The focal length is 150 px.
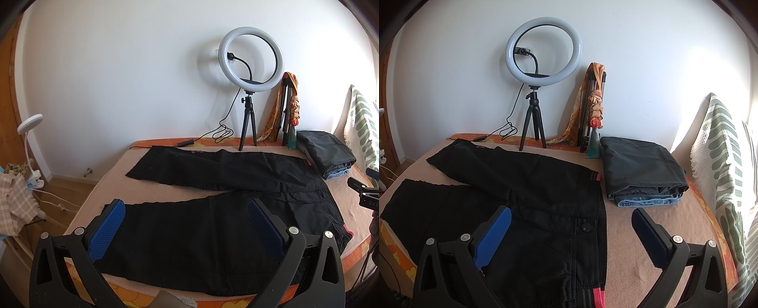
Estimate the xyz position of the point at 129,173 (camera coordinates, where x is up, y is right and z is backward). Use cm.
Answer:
(-5.7, -19.8, -47.9)

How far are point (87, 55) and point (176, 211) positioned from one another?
82.5 cm

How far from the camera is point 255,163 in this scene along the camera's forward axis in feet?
1.49

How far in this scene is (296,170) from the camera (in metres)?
0.39

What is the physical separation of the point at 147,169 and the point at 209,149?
0.24 meters

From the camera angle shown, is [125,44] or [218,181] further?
[125,44]

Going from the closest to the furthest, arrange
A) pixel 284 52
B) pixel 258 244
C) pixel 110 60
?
pixel 258 244 → pixel 284 52 → pixel 110 60

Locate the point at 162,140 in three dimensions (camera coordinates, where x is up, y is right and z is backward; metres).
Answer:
(0.079, -0.119, -0.688)

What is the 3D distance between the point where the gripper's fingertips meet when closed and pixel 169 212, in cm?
22.0

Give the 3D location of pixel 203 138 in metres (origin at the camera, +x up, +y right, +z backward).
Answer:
(0.086, 0.074, -0.659)

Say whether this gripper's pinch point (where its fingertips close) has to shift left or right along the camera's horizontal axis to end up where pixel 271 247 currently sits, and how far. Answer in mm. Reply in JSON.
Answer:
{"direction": "right", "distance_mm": 51}

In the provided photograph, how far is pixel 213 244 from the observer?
0.24 m

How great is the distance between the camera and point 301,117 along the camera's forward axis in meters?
0.54

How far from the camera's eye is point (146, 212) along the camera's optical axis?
1.077 feet

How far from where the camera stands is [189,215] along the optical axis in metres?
0.31

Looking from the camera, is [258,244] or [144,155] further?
[144,155]

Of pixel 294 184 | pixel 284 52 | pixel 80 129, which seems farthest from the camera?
pixel 80 129

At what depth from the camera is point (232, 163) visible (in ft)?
1.53

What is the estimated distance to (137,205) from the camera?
0.35 metres

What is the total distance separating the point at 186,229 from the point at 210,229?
0.05m

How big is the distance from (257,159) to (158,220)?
37.1 cm

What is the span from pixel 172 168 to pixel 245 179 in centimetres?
22.0

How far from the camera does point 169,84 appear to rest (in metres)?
0.56

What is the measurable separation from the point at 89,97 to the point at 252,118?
0.80 meters

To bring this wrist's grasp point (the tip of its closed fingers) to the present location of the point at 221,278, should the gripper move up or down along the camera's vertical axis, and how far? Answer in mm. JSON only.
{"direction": "down", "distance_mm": 175}

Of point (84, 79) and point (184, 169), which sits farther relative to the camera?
point (84, 79)

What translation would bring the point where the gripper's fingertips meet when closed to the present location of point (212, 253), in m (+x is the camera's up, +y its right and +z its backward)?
(-0.146, 0.048, -0.098)
